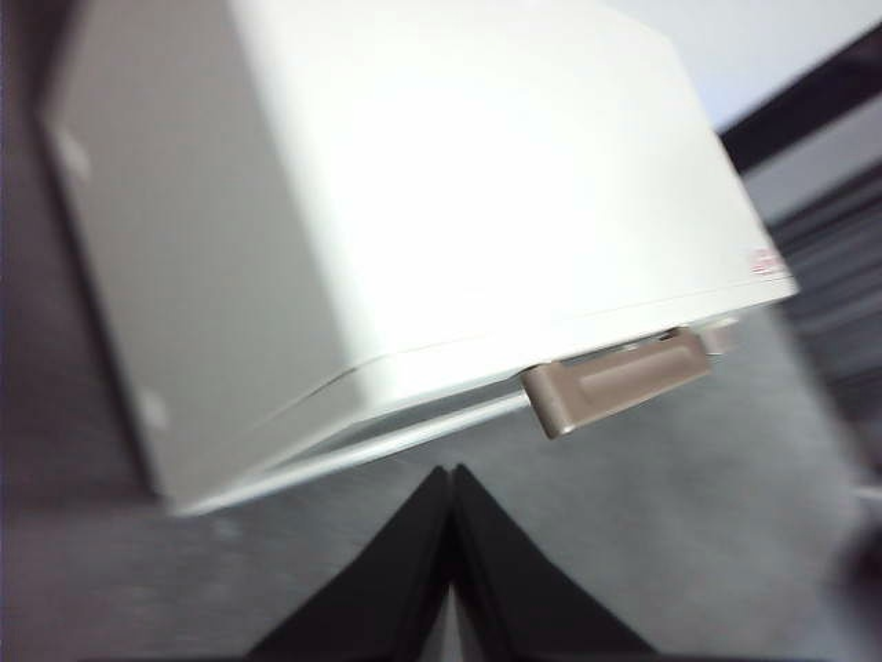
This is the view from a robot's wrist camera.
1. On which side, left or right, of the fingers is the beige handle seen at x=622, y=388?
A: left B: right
B
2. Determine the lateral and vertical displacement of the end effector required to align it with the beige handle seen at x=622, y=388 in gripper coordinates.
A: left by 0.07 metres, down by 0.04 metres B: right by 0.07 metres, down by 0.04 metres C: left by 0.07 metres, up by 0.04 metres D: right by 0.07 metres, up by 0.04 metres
B
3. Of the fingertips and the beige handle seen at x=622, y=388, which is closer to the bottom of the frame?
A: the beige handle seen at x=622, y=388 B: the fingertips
B
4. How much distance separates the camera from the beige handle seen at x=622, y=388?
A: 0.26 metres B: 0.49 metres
A
